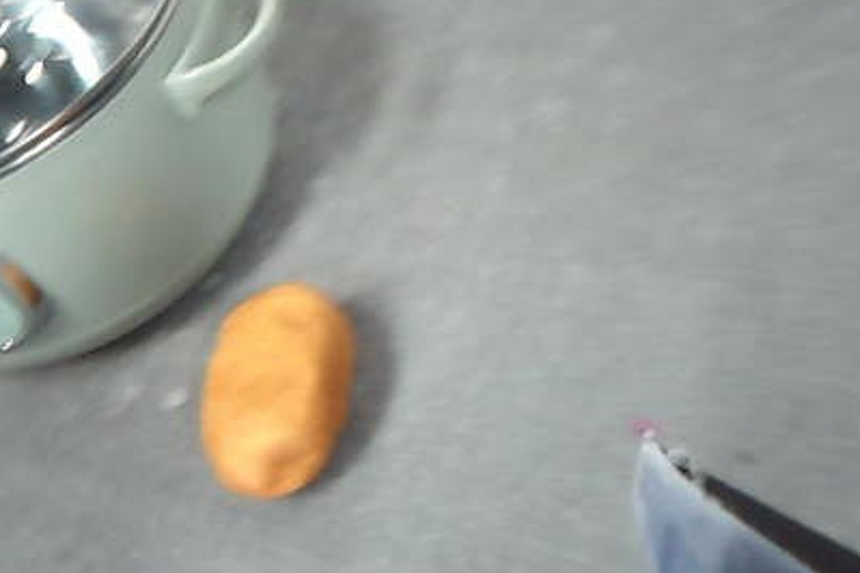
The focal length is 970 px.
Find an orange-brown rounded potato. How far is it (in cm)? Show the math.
Pixel: (279, 373)
Opposite edges: (263, 495), (291, 286)
Size in the image = sqrt((291 - 263)^2 + (495 - 286)^2) = 211 px
True size ≈ 8.6 cm
Distance from the camera = focal length * true size / size in the image = 970 * 8.6 / 211 = 39.5 cm
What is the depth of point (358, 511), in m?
0.393
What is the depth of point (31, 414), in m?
0.458
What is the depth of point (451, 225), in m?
0.458
